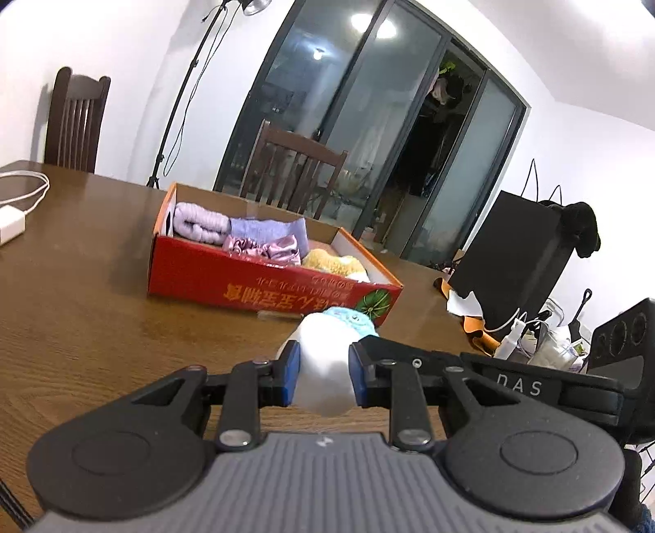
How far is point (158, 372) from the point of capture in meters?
0.211

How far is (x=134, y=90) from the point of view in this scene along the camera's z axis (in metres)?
1.247

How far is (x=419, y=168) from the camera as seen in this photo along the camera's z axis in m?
2.441

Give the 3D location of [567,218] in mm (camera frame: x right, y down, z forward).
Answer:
(519, -120, 504)

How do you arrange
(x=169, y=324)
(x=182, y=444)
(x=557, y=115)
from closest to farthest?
(x=182, y=444) → (x=169, y=324) → (x=557, y=115)

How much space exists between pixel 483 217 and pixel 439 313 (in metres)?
2.456

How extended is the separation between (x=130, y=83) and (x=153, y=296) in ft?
5.638

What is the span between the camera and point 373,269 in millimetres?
477

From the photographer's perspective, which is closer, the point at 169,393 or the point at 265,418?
the point at 169,393

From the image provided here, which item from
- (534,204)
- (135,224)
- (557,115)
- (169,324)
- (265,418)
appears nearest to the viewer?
(265,418)

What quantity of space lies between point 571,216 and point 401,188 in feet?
6.925

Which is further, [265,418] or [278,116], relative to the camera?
[278,116]

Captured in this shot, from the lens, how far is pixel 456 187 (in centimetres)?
247.8

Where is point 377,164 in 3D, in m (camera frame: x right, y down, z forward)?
(0.381, -0.831, 2.198)

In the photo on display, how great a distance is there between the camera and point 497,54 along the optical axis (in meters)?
1.830

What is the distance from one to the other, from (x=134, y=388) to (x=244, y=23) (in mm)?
1969

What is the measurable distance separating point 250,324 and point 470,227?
2.821 m

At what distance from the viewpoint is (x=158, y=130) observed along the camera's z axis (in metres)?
1.479

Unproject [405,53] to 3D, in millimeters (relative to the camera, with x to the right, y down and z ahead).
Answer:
(584, -1633, 1794)

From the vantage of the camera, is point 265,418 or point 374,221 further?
point 374,221

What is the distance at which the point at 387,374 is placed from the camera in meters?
0.102

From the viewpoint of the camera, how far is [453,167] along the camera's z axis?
2367mm

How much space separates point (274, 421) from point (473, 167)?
2798 millimetres
